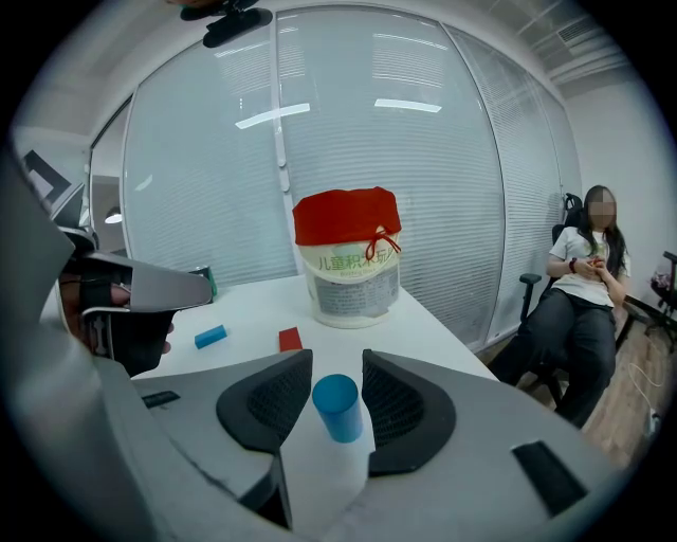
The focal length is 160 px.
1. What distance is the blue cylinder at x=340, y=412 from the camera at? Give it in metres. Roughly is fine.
Roughly 0.07 metres.
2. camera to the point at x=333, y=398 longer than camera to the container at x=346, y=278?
No.
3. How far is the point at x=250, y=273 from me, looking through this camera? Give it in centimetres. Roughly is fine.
Roughly 61 centimetres.
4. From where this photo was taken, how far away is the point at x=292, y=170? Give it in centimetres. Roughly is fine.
Roughly 51 centimetres.
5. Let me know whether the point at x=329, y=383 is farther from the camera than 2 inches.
Yes.
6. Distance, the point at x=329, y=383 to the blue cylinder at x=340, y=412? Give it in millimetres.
Roughly 32 millimetres.
